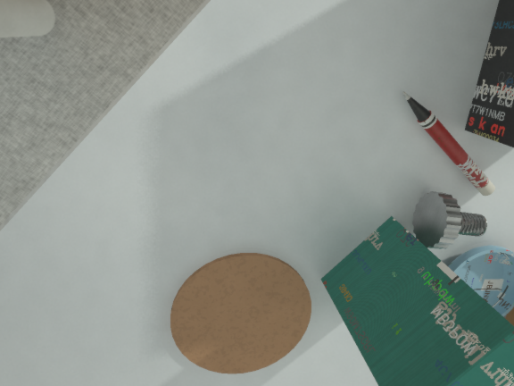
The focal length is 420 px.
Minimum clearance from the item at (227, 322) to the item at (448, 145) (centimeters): 13.0
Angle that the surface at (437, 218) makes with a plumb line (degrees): 0
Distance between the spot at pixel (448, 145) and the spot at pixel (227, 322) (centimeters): 19.5
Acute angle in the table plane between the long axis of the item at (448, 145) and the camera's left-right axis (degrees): 43
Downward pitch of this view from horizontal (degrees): 67
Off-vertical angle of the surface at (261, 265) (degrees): 90
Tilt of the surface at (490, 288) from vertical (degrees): 90
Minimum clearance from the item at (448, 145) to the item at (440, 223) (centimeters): 1.6
